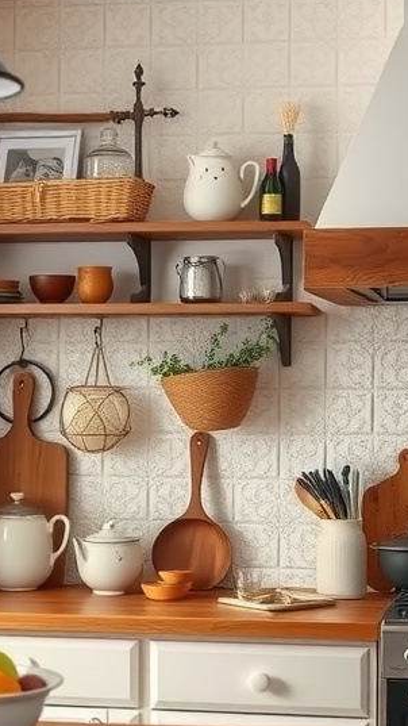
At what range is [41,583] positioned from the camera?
4.74m

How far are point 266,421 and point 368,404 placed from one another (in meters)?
0.29

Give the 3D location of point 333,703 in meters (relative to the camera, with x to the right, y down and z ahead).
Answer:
(0.32, 0.84, 4.11)

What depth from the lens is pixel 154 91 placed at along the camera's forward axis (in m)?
4.87

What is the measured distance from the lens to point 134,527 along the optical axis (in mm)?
4878

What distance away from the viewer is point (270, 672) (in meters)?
4.15

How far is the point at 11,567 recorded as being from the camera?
15.4ft

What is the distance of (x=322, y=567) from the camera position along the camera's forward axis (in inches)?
178

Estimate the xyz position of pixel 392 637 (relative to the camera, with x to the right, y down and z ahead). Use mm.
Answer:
(456, 663, 4038)

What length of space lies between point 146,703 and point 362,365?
1.15m

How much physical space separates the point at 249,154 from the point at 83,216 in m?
0.53

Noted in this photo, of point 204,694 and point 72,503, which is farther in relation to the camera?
point 72,503

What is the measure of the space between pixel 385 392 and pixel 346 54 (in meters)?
0.95

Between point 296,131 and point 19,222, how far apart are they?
2.70 ft

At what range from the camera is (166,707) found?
13.8 ft

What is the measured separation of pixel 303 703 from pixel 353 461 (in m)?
0.85

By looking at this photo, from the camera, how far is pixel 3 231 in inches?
185

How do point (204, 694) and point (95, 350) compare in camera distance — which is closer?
point (204, 694)

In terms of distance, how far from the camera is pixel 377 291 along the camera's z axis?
448 cm

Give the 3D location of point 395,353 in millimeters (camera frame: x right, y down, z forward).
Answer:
(536, -26, 4713)
